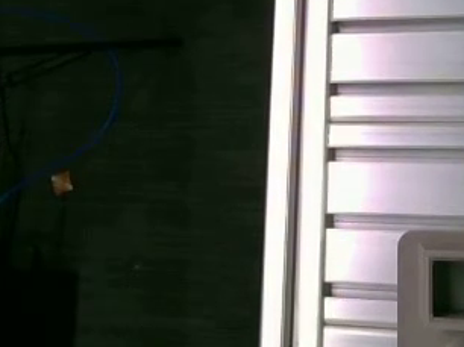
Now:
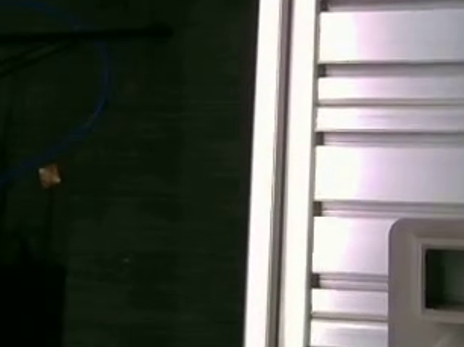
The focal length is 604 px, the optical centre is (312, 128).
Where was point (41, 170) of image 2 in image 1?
[54, 177]
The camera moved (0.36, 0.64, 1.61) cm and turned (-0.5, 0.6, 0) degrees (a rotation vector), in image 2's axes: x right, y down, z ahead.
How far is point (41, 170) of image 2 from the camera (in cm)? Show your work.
Same point in image 1: (54, 177)
Lens distortion: small
Without the rotation = (54, 177) rotated by (0.5, -0.6, 0) degrees = (47, 172)
Parallax in x = 47 - 41 = 6 px, too small to triangulate
Estimated depth ~ 119.0 cm
